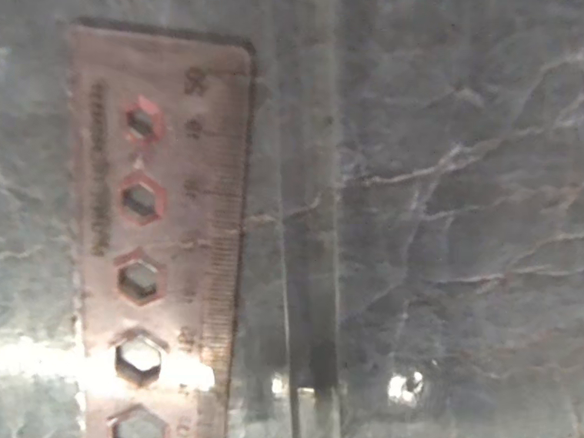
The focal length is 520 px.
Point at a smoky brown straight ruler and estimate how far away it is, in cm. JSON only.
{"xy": [159, 89], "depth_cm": 9.6}
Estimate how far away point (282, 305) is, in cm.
11.0
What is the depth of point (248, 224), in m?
0.10
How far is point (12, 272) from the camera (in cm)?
10.7
